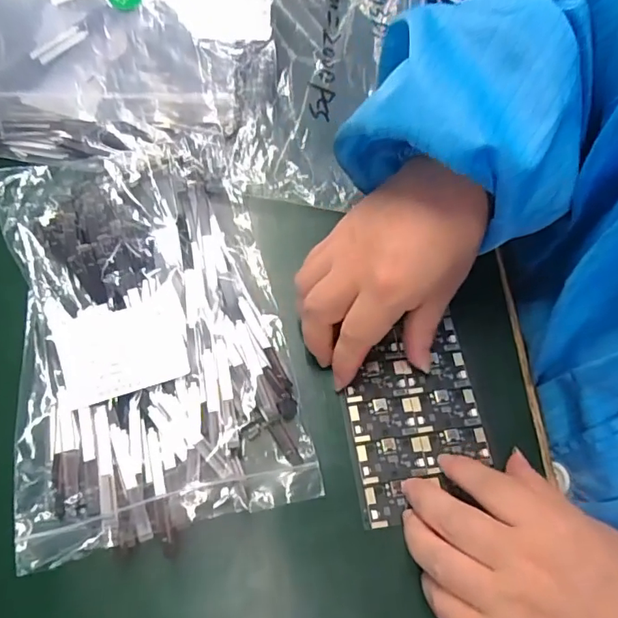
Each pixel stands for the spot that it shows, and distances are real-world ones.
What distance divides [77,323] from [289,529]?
0.170 meters

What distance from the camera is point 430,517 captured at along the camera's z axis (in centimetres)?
24.5

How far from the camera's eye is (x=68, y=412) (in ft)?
0.910

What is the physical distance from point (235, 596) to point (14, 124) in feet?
1.077

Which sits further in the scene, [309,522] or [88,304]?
[88,304]

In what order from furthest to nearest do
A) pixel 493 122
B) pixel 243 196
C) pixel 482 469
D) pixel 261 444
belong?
pixel 243 196, pixel 261 444, pixel 482 469, pixel 493 122

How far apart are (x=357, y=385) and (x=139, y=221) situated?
0.163m

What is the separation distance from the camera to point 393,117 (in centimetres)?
23.6

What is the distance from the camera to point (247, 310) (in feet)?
1.017

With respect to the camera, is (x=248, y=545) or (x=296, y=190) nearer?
(x=248, y=545)

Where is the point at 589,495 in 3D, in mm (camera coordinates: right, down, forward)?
(145, 97, 268)

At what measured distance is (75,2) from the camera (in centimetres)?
34.0

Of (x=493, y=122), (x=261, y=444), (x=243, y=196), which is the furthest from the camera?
(x=243, y=196)

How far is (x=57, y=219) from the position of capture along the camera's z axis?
12.41 inches

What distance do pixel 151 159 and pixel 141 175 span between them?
0.022 metres

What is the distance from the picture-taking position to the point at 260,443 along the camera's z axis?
0.281 metres

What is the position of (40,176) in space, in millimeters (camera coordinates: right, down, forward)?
(-173, -85, 323)

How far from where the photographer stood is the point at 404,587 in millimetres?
253

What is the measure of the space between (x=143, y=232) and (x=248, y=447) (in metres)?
0.143

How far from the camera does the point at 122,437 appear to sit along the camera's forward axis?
0.895ft

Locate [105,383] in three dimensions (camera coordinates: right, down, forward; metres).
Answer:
(-0.115, 0.042, 0.283)

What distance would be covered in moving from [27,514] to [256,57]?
0.994ft

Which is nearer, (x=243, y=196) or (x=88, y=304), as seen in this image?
(x=88, y=304)
